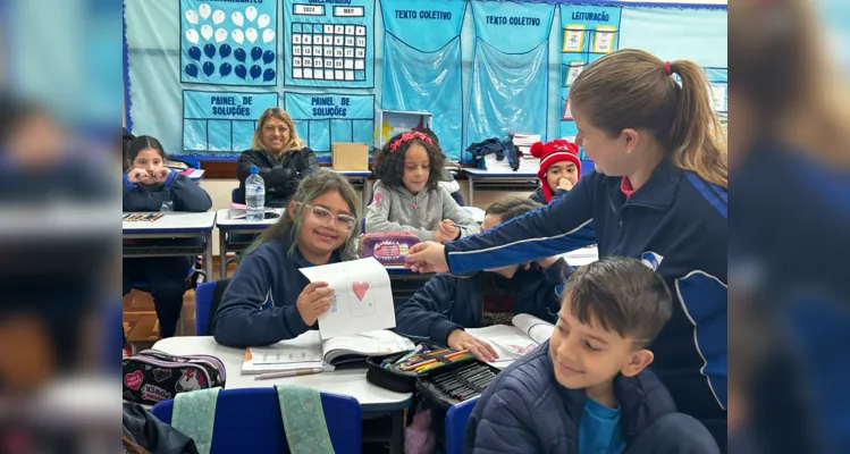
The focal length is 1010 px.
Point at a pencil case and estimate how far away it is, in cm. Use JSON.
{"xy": [409, 376], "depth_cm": 235.0}
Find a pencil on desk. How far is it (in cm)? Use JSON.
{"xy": [289, 373], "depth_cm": 245.5}
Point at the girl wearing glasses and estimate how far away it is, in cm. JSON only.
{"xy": [280, 260], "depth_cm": 280.5}
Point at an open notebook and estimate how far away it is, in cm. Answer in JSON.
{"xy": [321, 351], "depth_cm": 260.8}
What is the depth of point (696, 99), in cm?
143.6
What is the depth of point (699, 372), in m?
1.41
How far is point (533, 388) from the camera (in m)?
1.56
